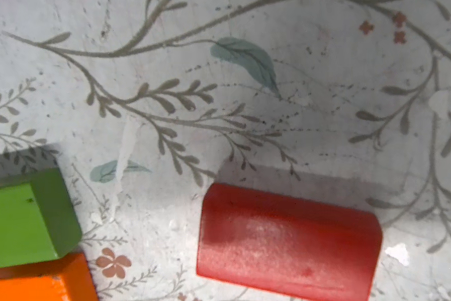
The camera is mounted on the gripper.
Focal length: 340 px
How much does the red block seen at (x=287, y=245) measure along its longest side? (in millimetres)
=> About 59 mm.
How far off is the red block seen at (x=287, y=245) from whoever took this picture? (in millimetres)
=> About 111 mm.
